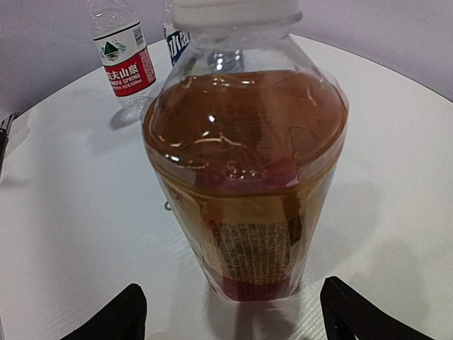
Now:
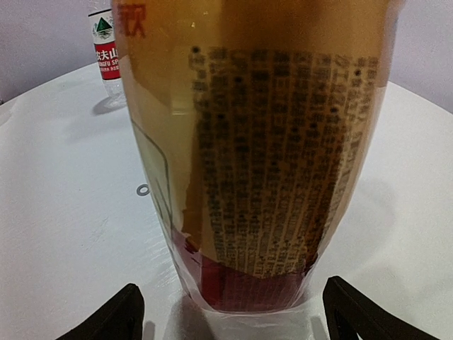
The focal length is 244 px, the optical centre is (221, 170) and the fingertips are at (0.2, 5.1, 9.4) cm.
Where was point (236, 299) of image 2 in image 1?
[247, 295]
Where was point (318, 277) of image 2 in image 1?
[311, 268]
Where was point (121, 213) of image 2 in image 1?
[154, 227]
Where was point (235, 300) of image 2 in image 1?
[246, 295]
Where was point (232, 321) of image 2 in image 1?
[246, 306]
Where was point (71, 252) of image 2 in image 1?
[117, 262]
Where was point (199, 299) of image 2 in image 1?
[222, 294]
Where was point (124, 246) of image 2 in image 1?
[161, 255]
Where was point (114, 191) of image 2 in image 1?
[145, 207]
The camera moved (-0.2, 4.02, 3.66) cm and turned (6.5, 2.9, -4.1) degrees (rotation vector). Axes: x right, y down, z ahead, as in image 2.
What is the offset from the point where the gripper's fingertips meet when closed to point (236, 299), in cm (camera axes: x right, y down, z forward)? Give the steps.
Same point in image 1: (247, 295)
Lens distortion: too large to triangulate
Depth by eye ~ 10.3 cm
Right of the camera ~ 0.7 cm
Down from the camera ~ 6.1 cm
Offset = (right, down, depth) - fingertips = (0.7, 6.1, 10.3) - (0.2, 5.1, 9.4) = (0.5, 1.0, 0.9) cm
Would the fingertips close on that exact spot? maybe
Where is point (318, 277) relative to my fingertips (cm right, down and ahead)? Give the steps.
Same point in image 1: (311, 268)
Lens distortion: too large to triangulate
Depth by eye ~ 12.7 cm
Right of the camera ~ 5.7 cm
Down from the camera ~ 6.3 cm
Offset = (right, down, depth) - fingertips = (5.7, 6.3, 12.7) - (0.2, 5.1, 9.4) = (5.5, 1.2, 3.3) cm
Would the fingertips close on that exact spot? no
